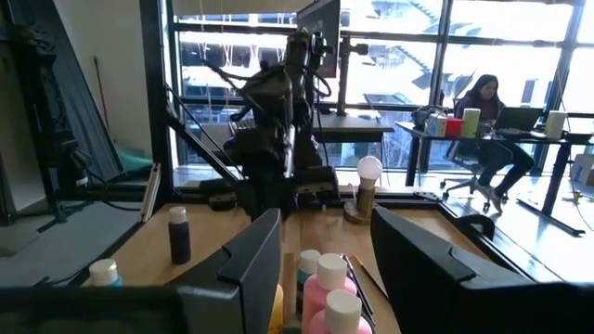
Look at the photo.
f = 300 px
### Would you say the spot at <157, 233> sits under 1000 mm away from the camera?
yes

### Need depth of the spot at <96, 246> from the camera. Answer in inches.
81.4 in, roughly.

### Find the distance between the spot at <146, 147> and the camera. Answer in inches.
I'd estimate 141.9 in.

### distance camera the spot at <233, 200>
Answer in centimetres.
It's about 76.6 cm away.

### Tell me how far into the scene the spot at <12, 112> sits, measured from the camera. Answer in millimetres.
About 2297 mm.

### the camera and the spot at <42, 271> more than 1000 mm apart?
yes

